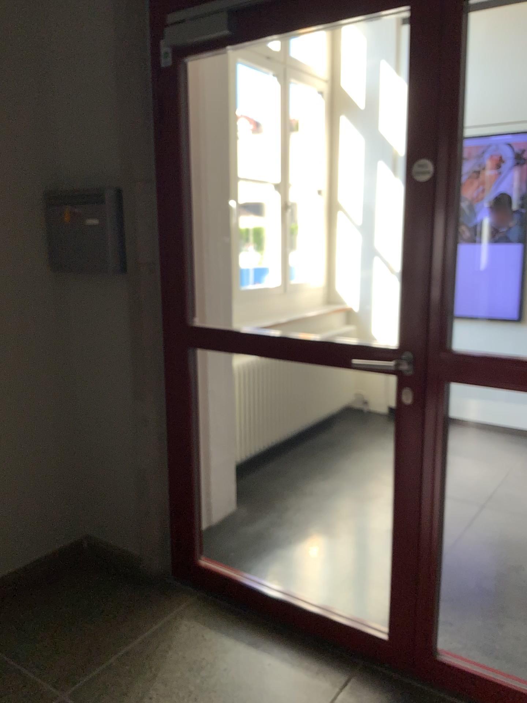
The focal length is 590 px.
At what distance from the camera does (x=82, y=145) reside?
240 centimetres

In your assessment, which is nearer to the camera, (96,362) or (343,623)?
(343,623)

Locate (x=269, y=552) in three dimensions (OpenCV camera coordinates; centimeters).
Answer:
(2, 93, 273)

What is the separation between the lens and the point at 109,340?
2496 millimetres

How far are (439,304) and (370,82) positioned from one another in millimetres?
3299

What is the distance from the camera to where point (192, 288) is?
2.32 metres

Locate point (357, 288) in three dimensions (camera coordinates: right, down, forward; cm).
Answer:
(74, -49, 479)

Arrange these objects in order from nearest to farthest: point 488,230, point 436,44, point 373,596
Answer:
point 436,44, point 373,596, point 488,230

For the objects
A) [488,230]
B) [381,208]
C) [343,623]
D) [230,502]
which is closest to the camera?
[343,623]

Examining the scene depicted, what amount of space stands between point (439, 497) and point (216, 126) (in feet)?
6.06

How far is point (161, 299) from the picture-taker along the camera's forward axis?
232 centimetres

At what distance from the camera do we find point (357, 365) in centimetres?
189

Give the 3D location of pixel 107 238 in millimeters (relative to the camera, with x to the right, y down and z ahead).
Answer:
(-603, -423, 2273)

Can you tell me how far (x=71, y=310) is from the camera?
258cm

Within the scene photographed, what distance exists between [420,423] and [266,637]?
39.9 inches

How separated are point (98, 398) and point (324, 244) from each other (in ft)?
9.14

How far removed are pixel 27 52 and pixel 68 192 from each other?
561 millimetres

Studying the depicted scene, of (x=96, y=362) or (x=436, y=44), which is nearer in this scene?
(x=436, y=44)

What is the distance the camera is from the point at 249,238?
4027 millimetres

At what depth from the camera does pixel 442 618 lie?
2.28 meters

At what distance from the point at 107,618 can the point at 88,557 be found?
43 cm

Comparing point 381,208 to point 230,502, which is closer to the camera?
point 230,502

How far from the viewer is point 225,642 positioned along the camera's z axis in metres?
2.12
